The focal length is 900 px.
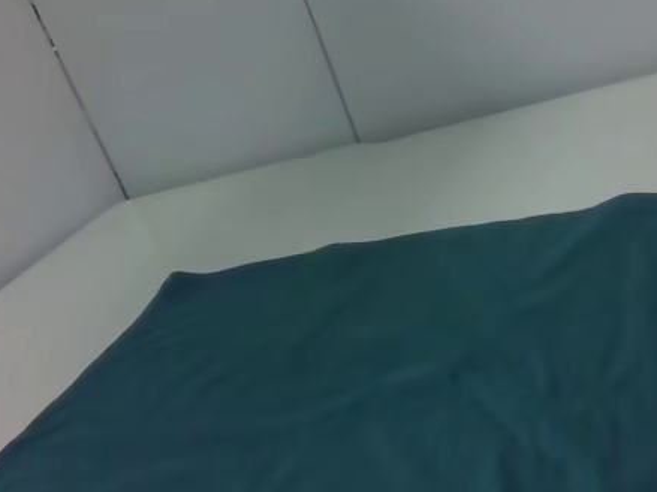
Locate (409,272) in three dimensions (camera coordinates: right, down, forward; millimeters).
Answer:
(61, 20, 680)

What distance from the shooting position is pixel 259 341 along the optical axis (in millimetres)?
669

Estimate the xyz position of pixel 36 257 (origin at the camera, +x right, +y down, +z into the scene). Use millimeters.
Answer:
(-374, 15, 1166)

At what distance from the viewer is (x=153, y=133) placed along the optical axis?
1.209 m

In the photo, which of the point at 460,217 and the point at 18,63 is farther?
the point at 18,63

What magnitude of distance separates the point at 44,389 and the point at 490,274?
38.1cm

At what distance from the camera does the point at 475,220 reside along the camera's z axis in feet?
2.389

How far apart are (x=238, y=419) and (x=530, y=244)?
0.786 feet

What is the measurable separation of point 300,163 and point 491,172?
0.338 m

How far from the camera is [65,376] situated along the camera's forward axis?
76.3cm

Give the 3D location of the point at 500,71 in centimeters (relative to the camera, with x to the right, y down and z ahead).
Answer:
(18.1, -18.5, 95.7)

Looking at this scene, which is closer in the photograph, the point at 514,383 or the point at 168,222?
the point at 514,383

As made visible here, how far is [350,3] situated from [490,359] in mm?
576

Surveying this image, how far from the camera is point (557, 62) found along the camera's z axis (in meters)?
0.928

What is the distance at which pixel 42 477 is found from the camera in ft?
1.996

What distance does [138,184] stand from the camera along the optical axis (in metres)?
1.266

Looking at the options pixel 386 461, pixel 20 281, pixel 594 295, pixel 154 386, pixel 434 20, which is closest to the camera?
pixel 386 461

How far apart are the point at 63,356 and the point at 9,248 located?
37.6 cm

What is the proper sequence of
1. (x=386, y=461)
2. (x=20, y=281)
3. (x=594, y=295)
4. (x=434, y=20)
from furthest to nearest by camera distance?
(x=20, y=281) → (x=434, y=20) → (x=594, y=295) → (x=386, y=461)

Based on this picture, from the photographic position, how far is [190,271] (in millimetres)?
885

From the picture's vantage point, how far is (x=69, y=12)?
1.169 m

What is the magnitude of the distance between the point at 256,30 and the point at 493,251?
1.707 ft

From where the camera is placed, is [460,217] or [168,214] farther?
[168,214]
